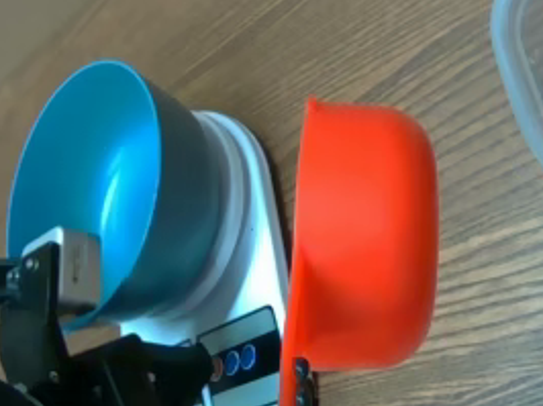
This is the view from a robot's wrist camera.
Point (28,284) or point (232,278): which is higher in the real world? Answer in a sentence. It's point (28,284).
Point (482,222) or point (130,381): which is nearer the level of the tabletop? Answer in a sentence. Point (482,222) is lower.
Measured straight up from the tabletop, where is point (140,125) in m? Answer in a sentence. It's 0.057 metres up.
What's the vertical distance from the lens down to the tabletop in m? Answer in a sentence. It's 0.307 metres up.
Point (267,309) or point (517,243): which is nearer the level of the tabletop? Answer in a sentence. Point (517,243) is lower.
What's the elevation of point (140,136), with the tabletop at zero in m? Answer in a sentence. It's 0.053 metres up.
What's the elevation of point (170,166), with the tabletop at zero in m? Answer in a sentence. Its height is 0.097 metres.
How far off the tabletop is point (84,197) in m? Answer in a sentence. Its height is 0.060 metres.
